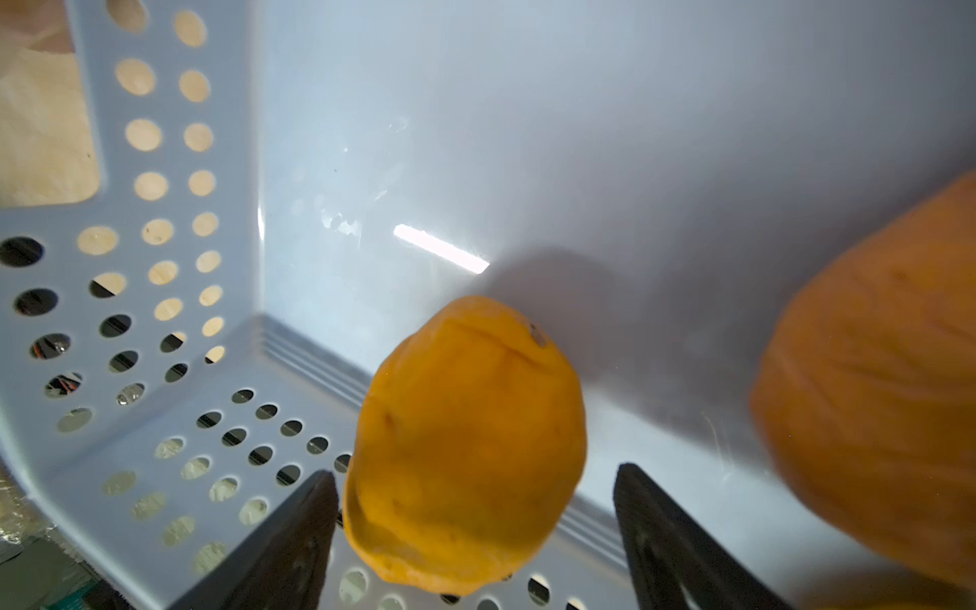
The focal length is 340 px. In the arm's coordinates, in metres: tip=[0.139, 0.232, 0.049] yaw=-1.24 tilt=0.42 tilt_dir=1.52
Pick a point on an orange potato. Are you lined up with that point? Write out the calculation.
Orange potato: pixel (463, 448)
Going straight down, the gripper lands at: (478, 488)
Offset right in the picture ≈ 0.001 m
Offset up in the picture ≈ 0.022 m
Picture right, in the arm's axes = (cos(yaw), sin(yaw)) = (cos(-1.24), sin(-1.24)) = (0.325, -0.946)
Picture up, in the arm's axes = (-sin(yaw), cos(yaw)) = (0.946, 0.325)
Move = offset right · picture right + offset up · picture up = 0.001 · (0.325, -0.946) + 0.022 · (0.946, 0.325) = (0.021, 0.006) m
New position = tip + move = (0.139, 0.232) + (0.021, 0.006) = (0.160, 0.238) m
Distance to move = √(0.021² + 0.006²) = 0.022 m
Lined up (within 0.02 m)? 0.022 ≥ 0.02, so no
